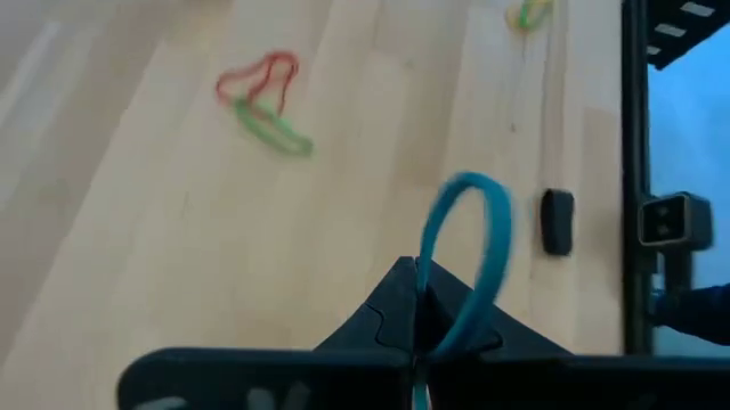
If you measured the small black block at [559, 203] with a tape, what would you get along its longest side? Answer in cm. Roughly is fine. approx. 6 cm
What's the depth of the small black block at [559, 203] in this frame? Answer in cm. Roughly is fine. approx. 33 cm
